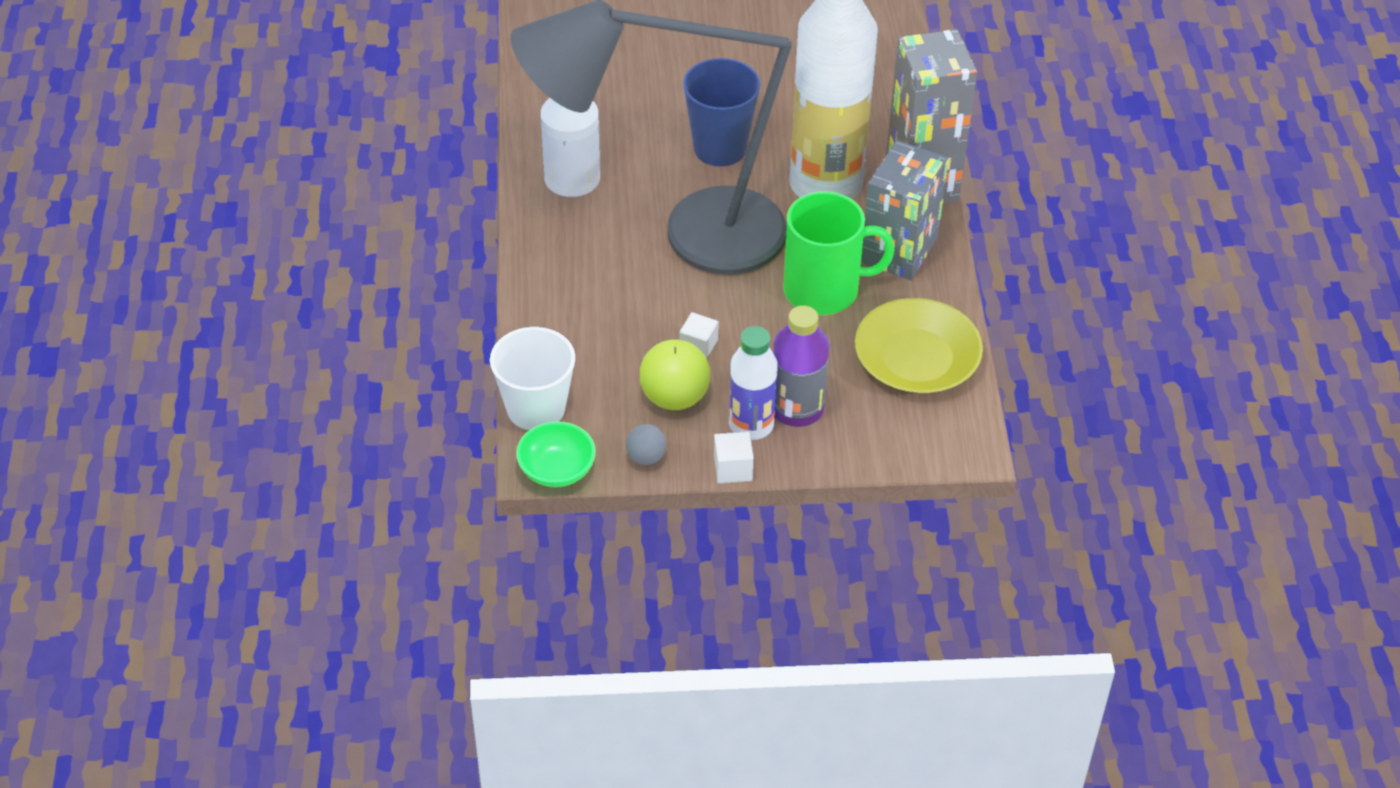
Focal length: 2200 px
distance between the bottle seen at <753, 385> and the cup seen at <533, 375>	26 cm
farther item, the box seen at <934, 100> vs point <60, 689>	Point <60, 689>
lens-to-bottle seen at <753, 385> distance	229 cm
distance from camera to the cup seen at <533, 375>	238 cm
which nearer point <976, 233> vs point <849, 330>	Point <849, 330>
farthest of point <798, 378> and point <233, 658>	Point <233, 658>
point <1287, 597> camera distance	337 cm
